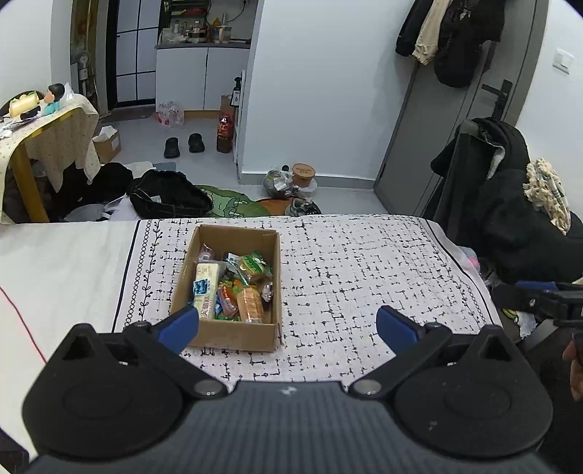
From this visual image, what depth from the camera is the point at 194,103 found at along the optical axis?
225.6 cm

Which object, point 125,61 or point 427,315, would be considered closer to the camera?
point 427,315

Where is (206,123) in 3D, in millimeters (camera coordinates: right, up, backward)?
(-753, 1090, -2238)

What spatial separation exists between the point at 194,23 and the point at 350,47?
1.801 metres

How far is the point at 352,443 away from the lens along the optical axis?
1.62 inches

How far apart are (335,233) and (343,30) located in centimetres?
115.2

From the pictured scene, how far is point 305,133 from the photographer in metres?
1.492

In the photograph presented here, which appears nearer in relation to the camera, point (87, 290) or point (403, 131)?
point (87, 290)

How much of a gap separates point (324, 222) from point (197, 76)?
2234 millimetres

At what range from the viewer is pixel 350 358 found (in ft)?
1.404

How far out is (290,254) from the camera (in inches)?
23.79

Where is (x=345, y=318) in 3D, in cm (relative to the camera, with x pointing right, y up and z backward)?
(10.9, -14.4, -49.6)

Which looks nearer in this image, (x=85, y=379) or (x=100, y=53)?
(x=85, y=379)

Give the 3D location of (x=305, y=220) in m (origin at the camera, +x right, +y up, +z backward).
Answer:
(0.044, 0.056, -0.684)

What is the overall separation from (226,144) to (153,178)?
0.817m

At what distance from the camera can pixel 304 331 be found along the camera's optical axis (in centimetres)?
46.1

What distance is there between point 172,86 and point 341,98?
168.8cm

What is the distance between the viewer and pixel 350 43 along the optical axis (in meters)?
1.123

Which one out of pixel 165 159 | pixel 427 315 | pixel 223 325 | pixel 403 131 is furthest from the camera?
pixel 165 159

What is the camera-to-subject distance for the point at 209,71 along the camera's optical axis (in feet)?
6.763

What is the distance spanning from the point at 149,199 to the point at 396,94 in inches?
57.87

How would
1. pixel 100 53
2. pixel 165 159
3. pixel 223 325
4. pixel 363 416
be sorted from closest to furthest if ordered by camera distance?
pixel 363 416 → pixel 223 325 → pixel 165 159 → pixel 100 53

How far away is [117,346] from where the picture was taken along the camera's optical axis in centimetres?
7.6
